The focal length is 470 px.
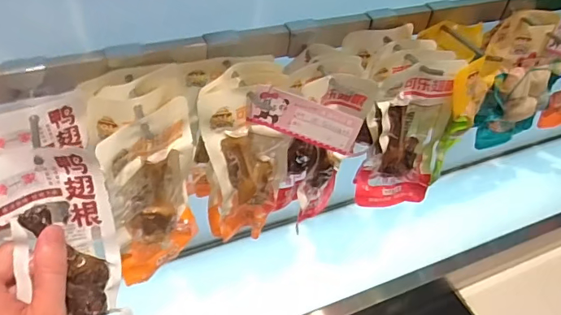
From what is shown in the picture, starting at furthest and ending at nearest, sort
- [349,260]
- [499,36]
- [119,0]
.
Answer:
[349,260]
[499,36]
[119,0]

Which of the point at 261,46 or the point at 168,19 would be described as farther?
the point at 261,46

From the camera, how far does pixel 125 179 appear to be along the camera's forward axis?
1.257 ft

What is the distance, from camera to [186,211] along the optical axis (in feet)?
1.632

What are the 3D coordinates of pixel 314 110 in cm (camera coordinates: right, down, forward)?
(3.0, -4.2, 42.0)

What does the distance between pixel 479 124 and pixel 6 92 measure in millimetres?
534

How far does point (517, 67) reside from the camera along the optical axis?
0.577 meters

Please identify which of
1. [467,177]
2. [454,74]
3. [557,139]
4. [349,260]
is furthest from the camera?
[557,139]

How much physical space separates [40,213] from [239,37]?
0.787 feet

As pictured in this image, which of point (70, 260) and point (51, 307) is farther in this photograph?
point (70, 260)

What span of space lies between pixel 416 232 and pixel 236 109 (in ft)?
1.555

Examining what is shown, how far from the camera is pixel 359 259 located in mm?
729

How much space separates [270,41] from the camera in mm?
474

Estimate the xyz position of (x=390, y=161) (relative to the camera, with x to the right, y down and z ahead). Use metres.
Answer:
(0.125, 0.005, 0.531)

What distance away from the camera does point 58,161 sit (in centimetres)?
33.7

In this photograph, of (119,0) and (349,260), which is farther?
(349,260)

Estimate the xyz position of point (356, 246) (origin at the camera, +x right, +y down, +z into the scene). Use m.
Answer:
(0.123, 0.144, 0.754)

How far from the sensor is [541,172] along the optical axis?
917mm

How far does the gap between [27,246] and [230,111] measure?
0.627 feet

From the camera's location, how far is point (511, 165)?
35.75 inches

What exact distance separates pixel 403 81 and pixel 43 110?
33.9 centimetres

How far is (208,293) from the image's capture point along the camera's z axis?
0.666m

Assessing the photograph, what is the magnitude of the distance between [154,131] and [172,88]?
0.057 meters
